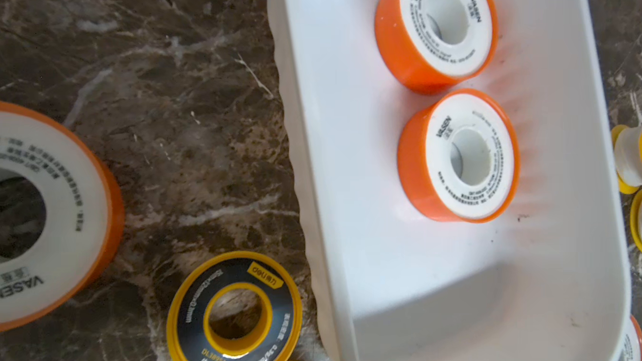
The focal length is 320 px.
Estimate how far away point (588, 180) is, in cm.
17.6
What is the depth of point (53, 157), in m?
0.113
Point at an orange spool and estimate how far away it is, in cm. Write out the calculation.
Pixel: (456, 144)
Edges: (458, 90), (458, 220)
Span in the image = 220 - 90 = 130 px
Physical span: about 6.9 cm
Depth = focal length * physical span / span in the image = 320 * 6.9 / 130 = 17.0 cm
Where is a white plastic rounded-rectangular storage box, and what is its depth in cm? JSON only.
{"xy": [494, 304], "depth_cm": 21.0}
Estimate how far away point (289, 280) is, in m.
0.148
